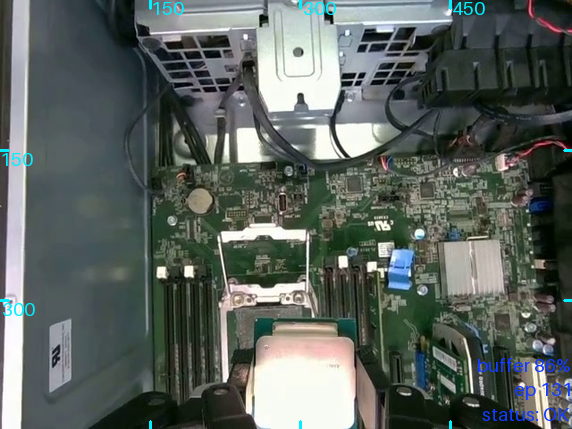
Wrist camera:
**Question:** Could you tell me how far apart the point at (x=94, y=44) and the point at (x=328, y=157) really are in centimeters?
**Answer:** about 18.4 centimeters

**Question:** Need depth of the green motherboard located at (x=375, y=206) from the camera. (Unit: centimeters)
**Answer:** about 28.2 centimeters

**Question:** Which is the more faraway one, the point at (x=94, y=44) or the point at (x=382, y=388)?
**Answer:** the point at (x=94, y=44)

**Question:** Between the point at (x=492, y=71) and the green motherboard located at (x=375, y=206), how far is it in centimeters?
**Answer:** about 11.8 centimeters

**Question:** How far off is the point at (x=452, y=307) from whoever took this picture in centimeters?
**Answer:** about 27.4 centimeters

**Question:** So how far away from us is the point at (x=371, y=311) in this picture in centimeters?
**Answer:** about 27.3 centimeters

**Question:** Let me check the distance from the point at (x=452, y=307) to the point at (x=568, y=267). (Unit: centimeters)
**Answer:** about 8.6 centimeters

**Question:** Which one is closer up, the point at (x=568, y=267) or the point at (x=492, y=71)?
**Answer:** the point at (x=492, y=71)

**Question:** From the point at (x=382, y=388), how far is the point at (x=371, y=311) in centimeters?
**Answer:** about 16.3 centimeters

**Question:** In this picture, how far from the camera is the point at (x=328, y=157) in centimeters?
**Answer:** about 30.0 centimeters

